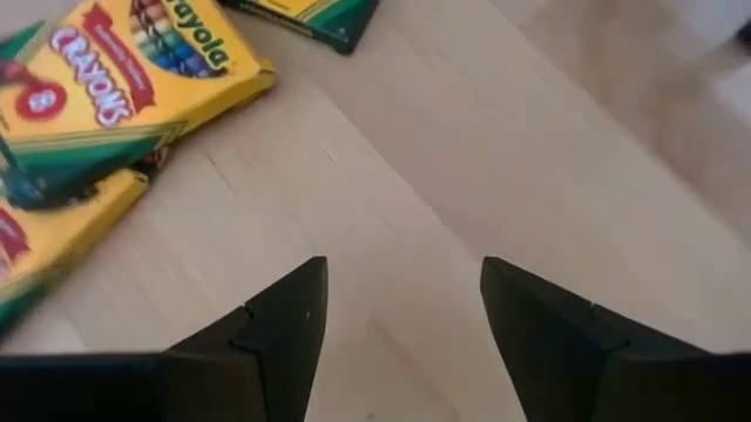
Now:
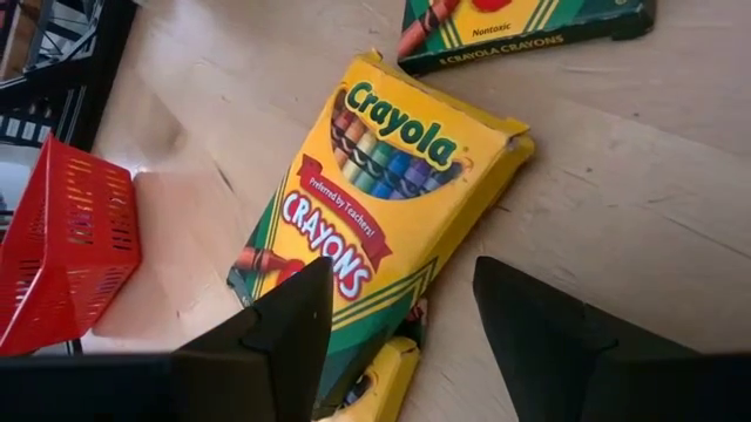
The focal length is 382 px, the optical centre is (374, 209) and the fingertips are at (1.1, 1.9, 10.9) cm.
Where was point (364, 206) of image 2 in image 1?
[143, 68]
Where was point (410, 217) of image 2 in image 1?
[179, 88]
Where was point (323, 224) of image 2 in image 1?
[97, 65]
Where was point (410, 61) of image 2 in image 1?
out of view
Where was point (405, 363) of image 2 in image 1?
[134, 187]
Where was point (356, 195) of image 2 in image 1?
[139, 57]
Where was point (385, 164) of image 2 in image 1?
[173, 47]
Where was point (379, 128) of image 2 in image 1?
[178, 20]
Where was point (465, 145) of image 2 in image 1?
[234, 61]
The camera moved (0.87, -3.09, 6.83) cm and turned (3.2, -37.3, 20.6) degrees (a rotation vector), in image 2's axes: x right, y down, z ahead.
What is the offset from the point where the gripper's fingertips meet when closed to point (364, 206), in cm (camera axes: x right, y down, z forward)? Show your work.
In image 1: (143, 68)
Lens distortion: small
With the camera's turn undone = (143, 68) rotated by (-3.2, 37.3, -20.6) degrees = (387, 146)
Disparity in y = 146 − 206 = -60 px
Pixels from centre = 146 − 209 = -63 px
Depth = (focal length × move down − pixels from centre × move ahead) / disparity = (382 × (-3.09) − (-63) × 6.83) / (-60) = (-1180.38 − (-430.29)) / (-60) = -750.09 / (-60) = 12.5 cm
Right of the camera = (x − centre x) × depth / focal length = (364 − 374) × 12.5 / 382 = -0.3 cm
Down from the camera = (y − centre y) × depth / focal length = (206 − 209) × 12.5 / 382 = -0.1 cm
Offset = (right, down, depth) − fingertips = (-0.3, -0.1, 12.5) − (1.1, 1.9, 10.9) = (-1.4, -2.0, 1.6) cm
If I closed now, would that point be between the fingertips? no
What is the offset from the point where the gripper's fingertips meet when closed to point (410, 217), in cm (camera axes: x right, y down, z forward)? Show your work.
In image 1: (179, 88)
Lens distortion: small
With the camera's turn undone = (179, 88) rotated by (-3.2, 37.3, -20.6) degrees = (417, 148)
Disparity in y = 148 − 217 = -69 px
Pixels from centre = 148 − 209 = -61 px
Depth = (focal length × move down − pixels from centre × move ahead) / disparity = (382 × (-3.09) − (-61) × 6.83) / (-69) = (-1180.38 − (-416.63)) / (-69) = -763.75 / (-69) = 11.1 cm
Right of the camera = (x − centre x) × depth / focal length = (410 − 374) × 11.1 / 382 = 1.0 cm
Down from the camera = (y − centre y) × depth / focal length = (217 − 209) × 11.1 / 382 = 0.2 cm
Offset = (right, down, depth) − fingertips = (1.0, 0.2, 11.1) − (1.1, 1.9, 10.9) = (-0.1, -1.7, 0.2) cm
If I closed now, would that point be between the fingertips? maybe
